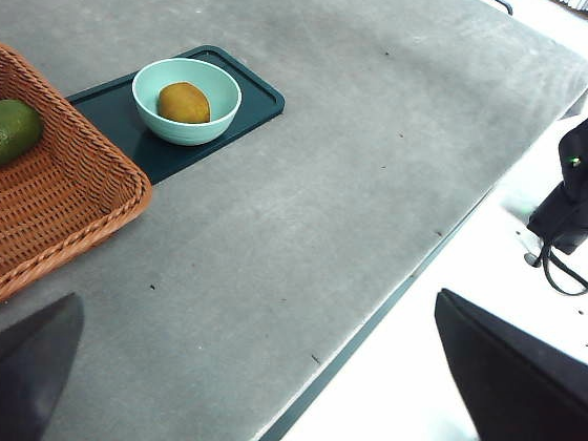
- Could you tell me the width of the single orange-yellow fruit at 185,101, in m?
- About 0.058 metres, judging by the image.
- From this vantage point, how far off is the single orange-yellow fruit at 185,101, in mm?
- 535 millimetres or so.
